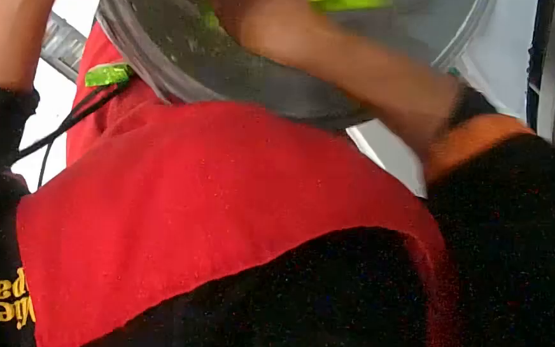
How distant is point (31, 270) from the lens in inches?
5.83

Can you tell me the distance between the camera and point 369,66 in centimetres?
25.7

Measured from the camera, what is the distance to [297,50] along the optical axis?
27.1 centimetres

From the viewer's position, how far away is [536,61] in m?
0.31

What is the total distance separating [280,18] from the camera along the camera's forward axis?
0.27 metres

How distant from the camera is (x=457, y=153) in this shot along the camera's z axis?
0.860 ft

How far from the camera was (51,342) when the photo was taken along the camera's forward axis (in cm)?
12.9
